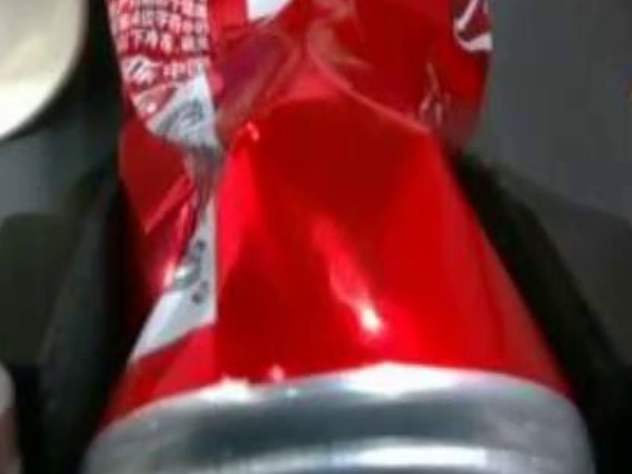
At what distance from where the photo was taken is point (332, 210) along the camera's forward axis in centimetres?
8.6

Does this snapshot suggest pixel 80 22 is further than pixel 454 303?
Yes

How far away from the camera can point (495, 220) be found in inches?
4.38

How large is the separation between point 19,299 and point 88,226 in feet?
0.045

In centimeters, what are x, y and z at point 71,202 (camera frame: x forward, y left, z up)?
(10.2, 3.5, 0.4)

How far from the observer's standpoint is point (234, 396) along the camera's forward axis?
77mm

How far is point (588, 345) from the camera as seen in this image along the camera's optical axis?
93 millimetres

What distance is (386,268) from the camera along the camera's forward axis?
0.272 feet

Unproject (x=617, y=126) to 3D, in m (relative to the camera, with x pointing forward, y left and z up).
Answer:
(0.154, -0.059, 0.017)

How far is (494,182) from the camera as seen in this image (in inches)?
4.44

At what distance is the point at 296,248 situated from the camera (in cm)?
8.3

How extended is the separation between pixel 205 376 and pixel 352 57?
41 mm

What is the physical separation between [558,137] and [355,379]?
89mm

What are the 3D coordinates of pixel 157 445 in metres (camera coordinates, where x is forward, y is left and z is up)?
(0.079, 0.017, -0.016)

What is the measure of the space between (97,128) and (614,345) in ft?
0.299

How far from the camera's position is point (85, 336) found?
0.093 metres

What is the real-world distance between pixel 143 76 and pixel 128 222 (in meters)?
0.016

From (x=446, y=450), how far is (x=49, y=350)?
0.044 m

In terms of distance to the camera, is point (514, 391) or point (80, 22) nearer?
point (514, 391)

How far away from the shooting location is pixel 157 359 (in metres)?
0.082

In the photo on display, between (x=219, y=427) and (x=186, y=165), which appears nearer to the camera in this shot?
(x=219, y=427)
